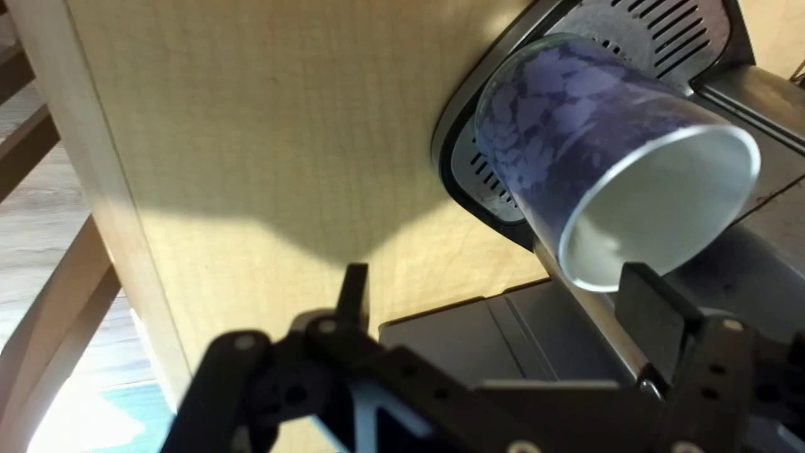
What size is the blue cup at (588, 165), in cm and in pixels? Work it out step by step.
Physical span ~ 12.1 cm
Opposite edges: (479, 101), (713, 239)
Apparent span = sqrt((713 - 479)**2 + (239 - 101)**2) = 272 px
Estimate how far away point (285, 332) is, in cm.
33.0
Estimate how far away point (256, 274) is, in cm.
28.7
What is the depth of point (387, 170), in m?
0.264
